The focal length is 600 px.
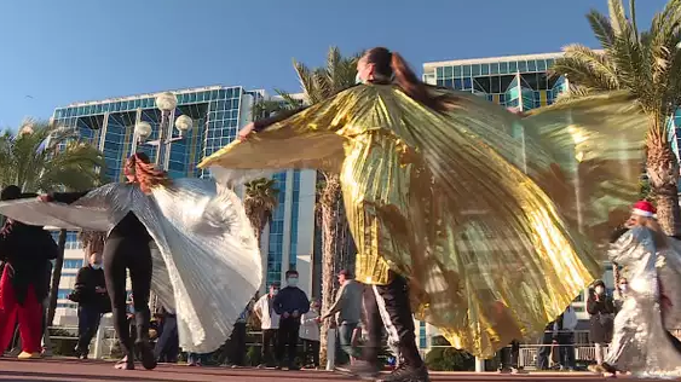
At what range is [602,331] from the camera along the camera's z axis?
35.4ft

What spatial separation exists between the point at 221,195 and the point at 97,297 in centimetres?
531

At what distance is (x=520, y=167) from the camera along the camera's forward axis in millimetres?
3877

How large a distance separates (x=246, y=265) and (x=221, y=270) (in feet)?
0.80

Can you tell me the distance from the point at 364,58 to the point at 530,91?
50.5m

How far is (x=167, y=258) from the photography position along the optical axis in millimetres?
5286

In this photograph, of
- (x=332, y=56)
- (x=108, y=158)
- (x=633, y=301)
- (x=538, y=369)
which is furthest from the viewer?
(x=108, y=158)

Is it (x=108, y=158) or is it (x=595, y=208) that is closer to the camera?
(x=595, y=208)

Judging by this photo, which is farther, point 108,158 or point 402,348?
point 108,158

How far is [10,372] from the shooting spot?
3864mm

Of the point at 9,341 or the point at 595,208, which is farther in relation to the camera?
the point at 9,341

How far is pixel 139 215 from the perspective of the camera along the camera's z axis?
5.30 metres

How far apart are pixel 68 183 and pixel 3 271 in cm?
1656

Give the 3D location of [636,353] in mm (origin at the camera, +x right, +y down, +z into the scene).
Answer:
(2838, 1558, 5655)

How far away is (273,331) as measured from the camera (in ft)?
37.5

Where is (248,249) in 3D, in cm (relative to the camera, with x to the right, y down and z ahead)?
(-80, 51, 521)

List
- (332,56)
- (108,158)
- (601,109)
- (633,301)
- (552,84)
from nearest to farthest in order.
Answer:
(601,109)
(633,301)
(332,56)
(552,84)
(108,158)

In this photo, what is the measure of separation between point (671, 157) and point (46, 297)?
552 inches

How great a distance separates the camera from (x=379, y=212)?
3.58 metres

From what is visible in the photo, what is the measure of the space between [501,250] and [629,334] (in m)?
2.56

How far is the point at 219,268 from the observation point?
17.4 feet

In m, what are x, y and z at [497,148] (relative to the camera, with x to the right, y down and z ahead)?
(1.03, -0.28, 3.90)

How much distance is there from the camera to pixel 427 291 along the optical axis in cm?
405
